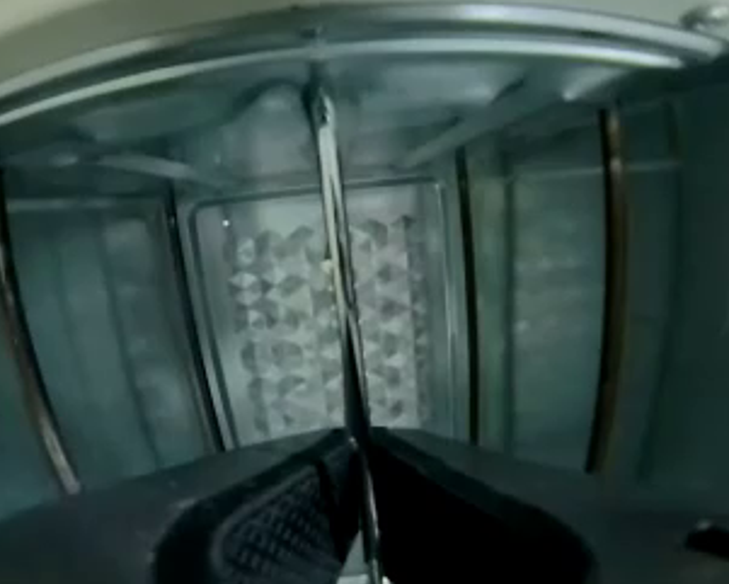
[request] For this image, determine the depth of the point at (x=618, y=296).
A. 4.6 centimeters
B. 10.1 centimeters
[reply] B
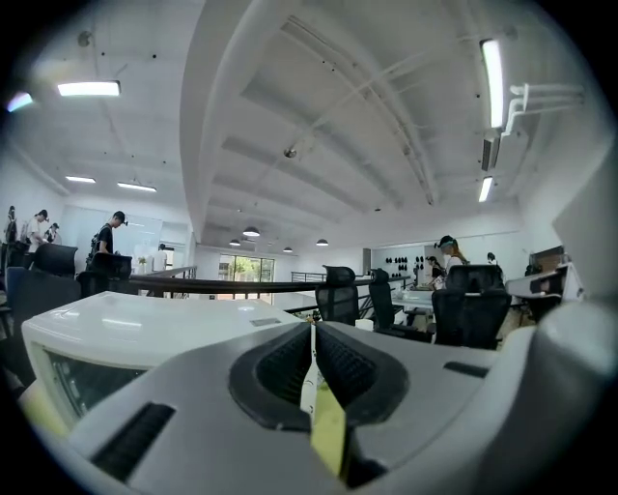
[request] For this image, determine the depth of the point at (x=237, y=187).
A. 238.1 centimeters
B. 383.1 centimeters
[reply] B
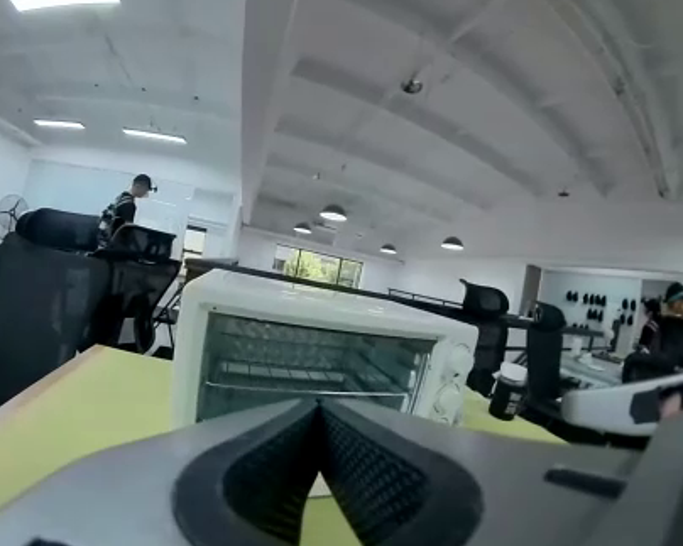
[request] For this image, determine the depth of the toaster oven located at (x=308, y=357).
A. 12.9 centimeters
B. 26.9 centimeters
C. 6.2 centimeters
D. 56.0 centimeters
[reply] D
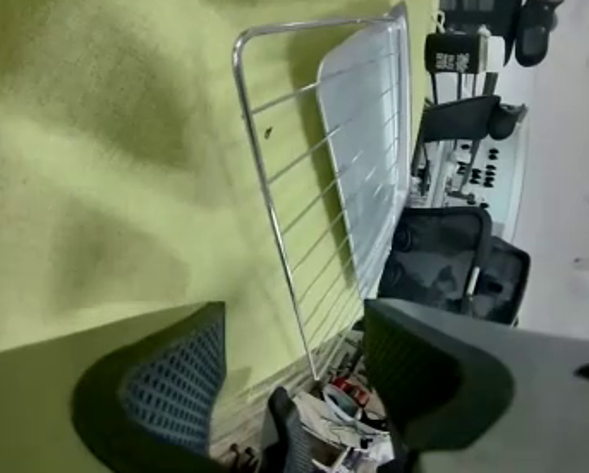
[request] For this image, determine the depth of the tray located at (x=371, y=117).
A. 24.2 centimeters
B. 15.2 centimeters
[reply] A
